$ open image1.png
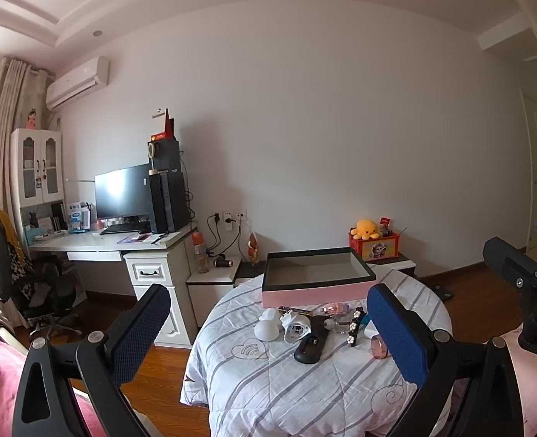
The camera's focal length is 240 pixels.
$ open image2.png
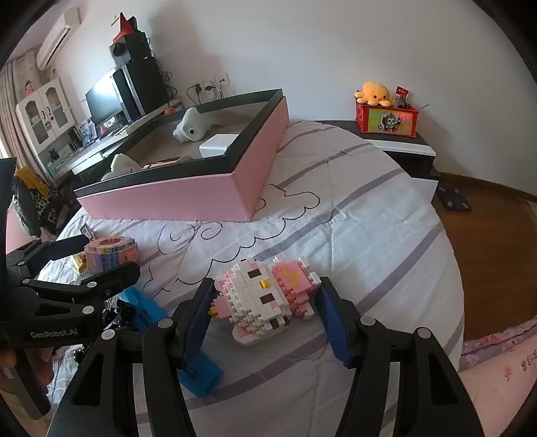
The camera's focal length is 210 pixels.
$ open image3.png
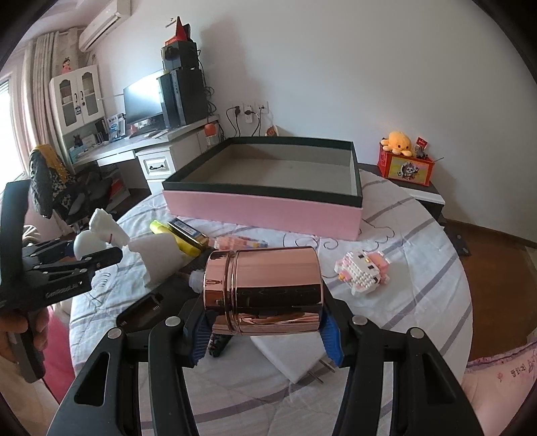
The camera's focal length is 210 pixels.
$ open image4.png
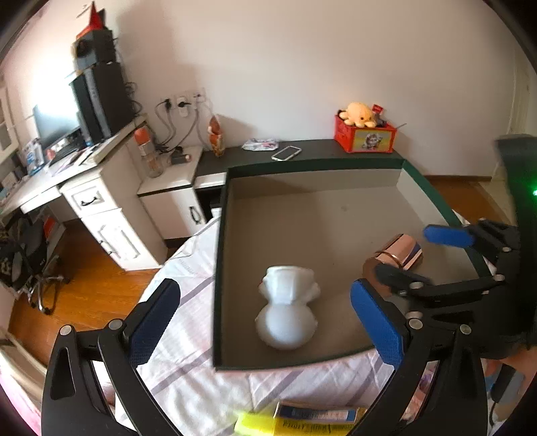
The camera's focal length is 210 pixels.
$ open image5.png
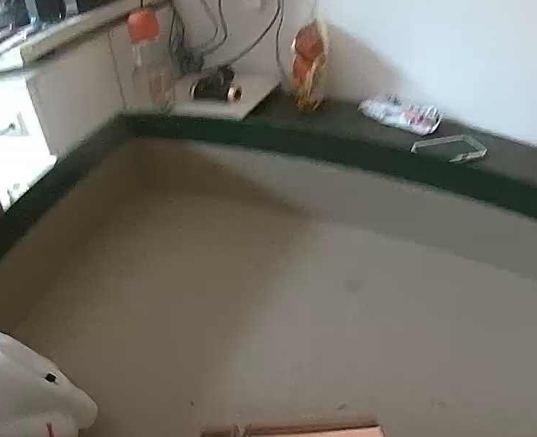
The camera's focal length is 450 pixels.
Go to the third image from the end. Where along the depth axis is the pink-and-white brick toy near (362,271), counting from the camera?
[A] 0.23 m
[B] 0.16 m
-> B
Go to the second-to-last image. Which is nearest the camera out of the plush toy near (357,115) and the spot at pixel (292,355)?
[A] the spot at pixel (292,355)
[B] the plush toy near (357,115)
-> A
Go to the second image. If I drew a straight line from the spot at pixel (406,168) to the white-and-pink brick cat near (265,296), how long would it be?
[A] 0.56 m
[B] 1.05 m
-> B
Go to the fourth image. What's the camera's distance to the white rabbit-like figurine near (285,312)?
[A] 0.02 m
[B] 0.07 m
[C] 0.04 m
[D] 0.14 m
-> D
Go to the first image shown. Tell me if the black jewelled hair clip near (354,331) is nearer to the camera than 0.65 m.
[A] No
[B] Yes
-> B
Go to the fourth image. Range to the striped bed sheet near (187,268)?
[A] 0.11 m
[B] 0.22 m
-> B
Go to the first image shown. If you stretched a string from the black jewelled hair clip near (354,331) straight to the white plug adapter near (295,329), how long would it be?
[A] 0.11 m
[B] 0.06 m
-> A
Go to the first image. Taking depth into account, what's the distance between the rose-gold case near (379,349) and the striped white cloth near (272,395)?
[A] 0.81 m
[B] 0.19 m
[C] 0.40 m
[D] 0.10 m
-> B
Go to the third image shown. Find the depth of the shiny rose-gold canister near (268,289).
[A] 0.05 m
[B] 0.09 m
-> B
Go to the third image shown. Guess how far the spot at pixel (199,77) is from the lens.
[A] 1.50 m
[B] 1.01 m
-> B
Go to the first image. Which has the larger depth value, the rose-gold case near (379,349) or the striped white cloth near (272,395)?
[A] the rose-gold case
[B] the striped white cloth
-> A
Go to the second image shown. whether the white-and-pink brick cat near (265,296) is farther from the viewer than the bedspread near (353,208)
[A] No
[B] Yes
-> A
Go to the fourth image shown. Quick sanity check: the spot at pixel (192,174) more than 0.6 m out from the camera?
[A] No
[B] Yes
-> B
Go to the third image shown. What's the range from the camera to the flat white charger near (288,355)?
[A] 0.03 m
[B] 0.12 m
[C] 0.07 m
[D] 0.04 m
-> B
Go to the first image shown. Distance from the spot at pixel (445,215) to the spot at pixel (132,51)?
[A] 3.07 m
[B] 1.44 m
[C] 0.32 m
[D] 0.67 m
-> A
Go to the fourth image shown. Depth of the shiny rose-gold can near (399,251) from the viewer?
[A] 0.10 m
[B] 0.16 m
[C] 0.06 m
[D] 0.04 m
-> B
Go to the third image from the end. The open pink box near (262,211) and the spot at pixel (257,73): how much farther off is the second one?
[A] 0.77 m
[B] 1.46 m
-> A
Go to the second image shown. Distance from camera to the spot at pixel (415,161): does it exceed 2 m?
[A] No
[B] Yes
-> A
